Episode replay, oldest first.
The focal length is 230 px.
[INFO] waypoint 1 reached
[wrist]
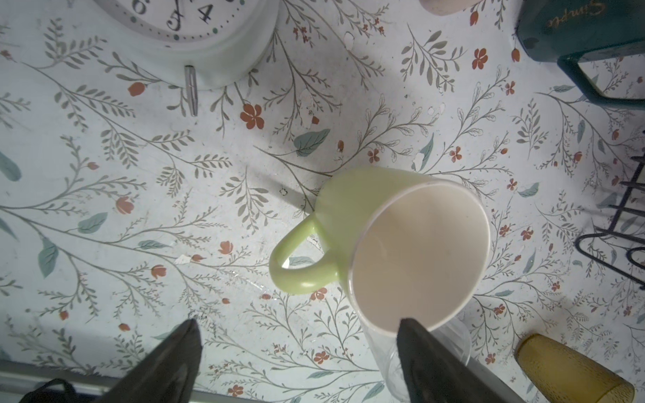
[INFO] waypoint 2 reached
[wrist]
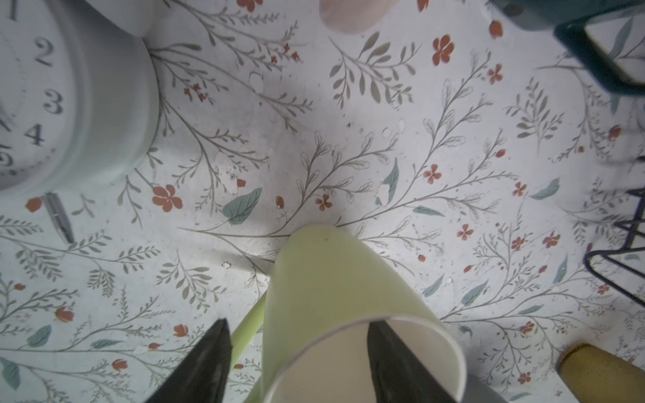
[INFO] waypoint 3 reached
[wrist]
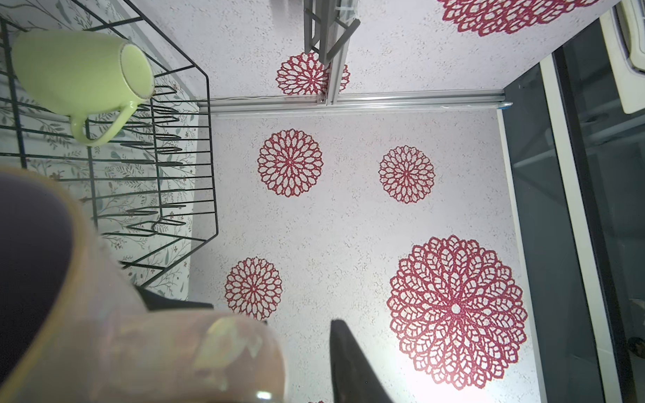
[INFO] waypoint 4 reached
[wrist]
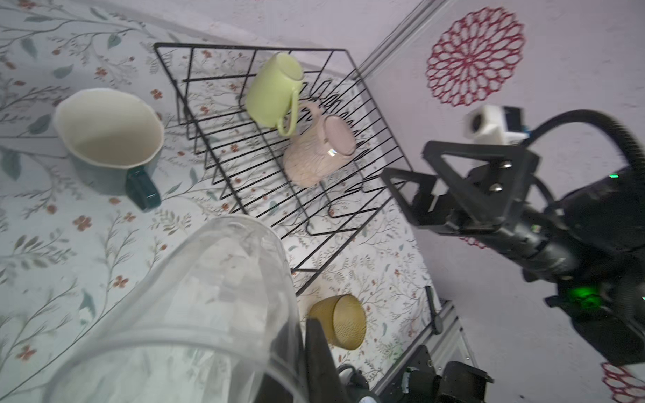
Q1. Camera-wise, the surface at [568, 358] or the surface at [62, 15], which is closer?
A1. the surface at [62, 15]

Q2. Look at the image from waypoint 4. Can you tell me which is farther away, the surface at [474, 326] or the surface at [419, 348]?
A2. the surface at [474, 326]

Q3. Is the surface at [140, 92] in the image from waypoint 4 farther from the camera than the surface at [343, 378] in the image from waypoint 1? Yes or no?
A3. yes

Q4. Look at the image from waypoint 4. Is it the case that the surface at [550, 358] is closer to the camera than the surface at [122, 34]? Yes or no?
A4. no

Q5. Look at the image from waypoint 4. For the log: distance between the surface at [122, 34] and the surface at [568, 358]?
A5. 1084 millimetres

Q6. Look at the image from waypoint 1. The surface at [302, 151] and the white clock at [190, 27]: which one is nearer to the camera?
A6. the white clock at [190, 27]

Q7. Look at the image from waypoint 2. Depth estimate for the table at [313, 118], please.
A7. 158 millimetres

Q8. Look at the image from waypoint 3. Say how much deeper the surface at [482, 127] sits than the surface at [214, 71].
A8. 167 millimetres

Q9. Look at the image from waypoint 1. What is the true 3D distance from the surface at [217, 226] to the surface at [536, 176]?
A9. 338 millimetres

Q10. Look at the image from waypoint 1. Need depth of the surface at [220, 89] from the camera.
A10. 166 millimetres

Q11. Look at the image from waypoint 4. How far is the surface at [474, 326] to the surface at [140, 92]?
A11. 945 millimetres

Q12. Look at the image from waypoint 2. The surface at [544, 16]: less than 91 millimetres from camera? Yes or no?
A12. no

